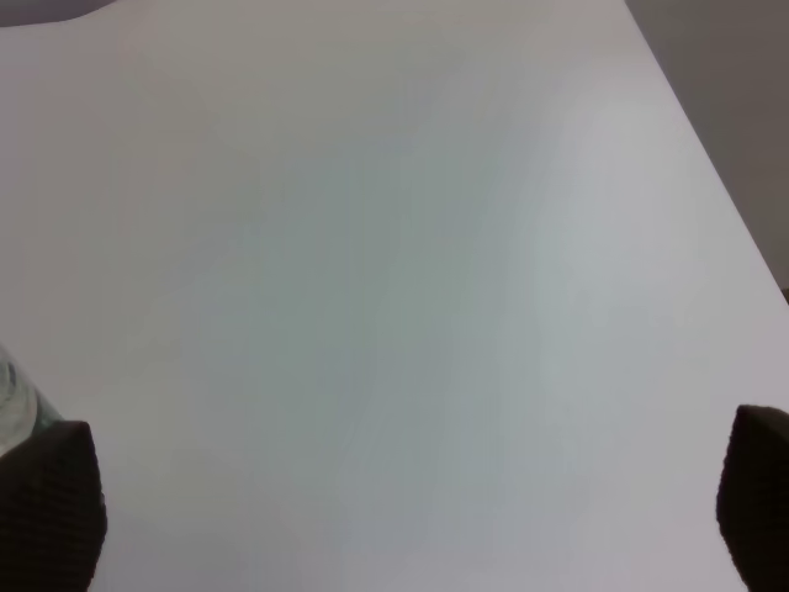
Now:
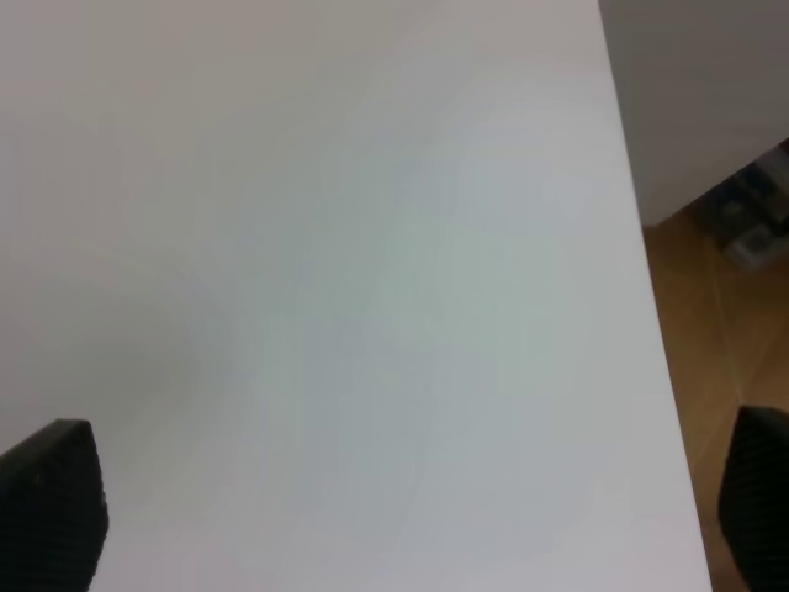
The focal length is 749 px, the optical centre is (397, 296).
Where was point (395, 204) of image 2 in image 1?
[487, 139]
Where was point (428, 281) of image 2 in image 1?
[517, 177]
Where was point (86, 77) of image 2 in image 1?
[288, 101]
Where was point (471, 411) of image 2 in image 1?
[560, 242]
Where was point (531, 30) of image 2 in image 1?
[569, 40]
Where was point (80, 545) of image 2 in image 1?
on the gripper
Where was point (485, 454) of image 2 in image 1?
[574, 264]
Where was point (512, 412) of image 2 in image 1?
[591, 241]
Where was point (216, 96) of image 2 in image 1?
[364, 101]
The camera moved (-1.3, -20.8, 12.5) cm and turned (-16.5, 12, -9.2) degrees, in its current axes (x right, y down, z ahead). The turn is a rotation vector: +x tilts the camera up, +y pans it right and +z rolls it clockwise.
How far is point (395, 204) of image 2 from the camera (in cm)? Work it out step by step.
Match in image 1: (487, 139)
Lens distortion: small
Corrected for the turn = (487, 139) rotated by (16.5, -12, 9.2) degrees = (375, -100)
Parallax in y = -100 − 204 = -304 px
Pixels from centre = -100 − 296 = -396 px
Depth = (focal length × move down − pixels from centre × move ahead) / parallax = (749 × (-20.8) − (-396) × 12.5) / (-304) = (-15579.2 − (-4950)) / (-304) = -10629.2 / (-304) = 35.0 cm
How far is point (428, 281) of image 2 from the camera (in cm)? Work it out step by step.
Match in image 1: (517, 177)
Lens distortion: small
Corrected for the turn = (517, 177) rotated by (16.5, -12, 9.2) degrees = (399, -48)
Parallax in y = -48 − 281 = -329 px
Pixels from centre = -48 − 296 = -344 px
Depth = (focal length × move down − pixels from centre × move ahead) / parallax = (749 × (-20.8) − (-344) × 12.5) / (-329) = (-15579.2 − (-4300)) / (-329) = -11279.2 / (-329) = 34.3 cm
